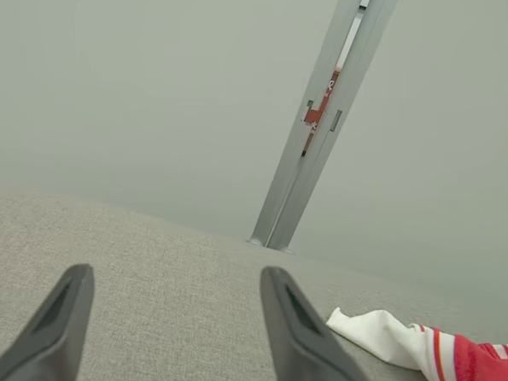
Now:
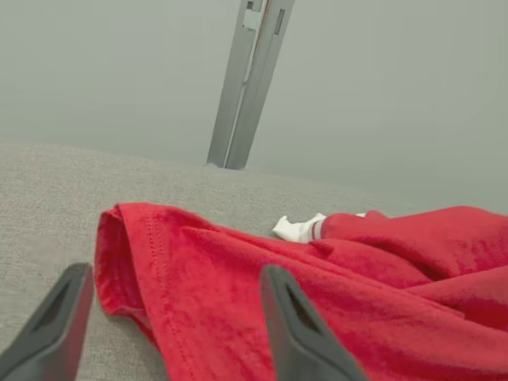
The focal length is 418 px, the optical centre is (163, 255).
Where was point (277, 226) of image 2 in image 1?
[331, 318]
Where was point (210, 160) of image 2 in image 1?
[254, 236]
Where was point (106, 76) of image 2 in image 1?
[168, 149]
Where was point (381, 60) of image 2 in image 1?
[429, 164]
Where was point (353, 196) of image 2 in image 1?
[400, 292]
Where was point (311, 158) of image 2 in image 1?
[353, 246]
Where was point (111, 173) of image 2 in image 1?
[174, 244]
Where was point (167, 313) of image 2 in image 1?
moved
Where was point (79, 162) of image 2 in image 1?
[146, 230]
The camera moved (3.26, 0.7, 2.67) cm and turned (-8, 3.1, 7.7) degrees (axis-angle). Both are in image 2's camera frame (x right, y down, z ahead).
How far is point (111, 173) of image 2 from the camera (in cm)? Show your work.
Same point in image 1: (174, 244)
Lens distortion: small
Without the rotation = (174, 244) rotated by (8, -3.1, -7.7) degrees = (146, 185)
Disparity in x = 146 − 111 = 35 px
Pixels from centre = 146 − 163 = -17 px
Depth = (focal length × move right − pixels from centre × move ahead) ÷ disparity = (418 × 3.26 − (-17) × 2.67) ÷ 35 = (1362.68 − (-45.39)) ÷ 35 = 1408.07 ÷ 35 = 40.2 cm
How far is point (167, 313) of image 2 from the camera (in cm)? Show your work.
Same point in image 1: it moved, so can't triangulate
Depth by eye ≈ 20.4 cm
